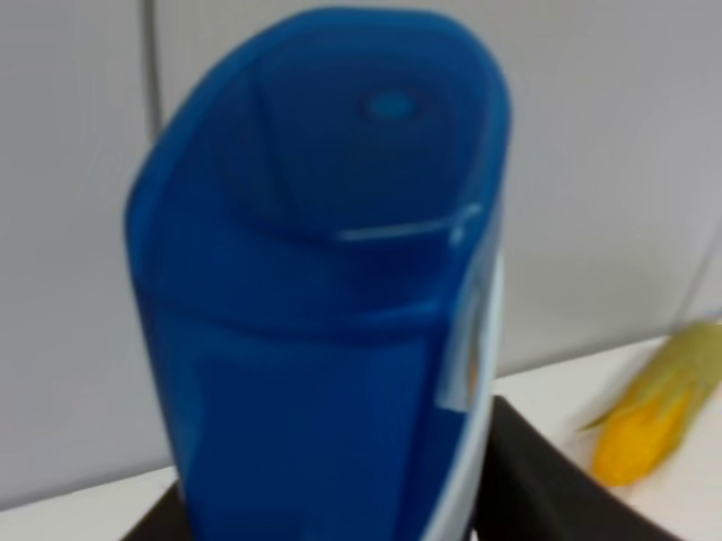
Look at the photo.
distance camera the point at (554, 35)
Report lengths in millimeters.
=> 374 mm.
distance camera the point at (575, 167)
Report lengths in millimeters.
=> 438 mm.
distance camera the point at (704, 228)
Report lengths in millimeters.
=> 543 mm.
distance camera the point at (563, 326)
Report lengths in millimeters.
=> 539 mm.
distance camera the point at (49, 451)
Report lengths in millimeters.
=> 383 mm.
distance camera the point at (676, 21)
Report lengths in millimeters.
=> 402 mm.
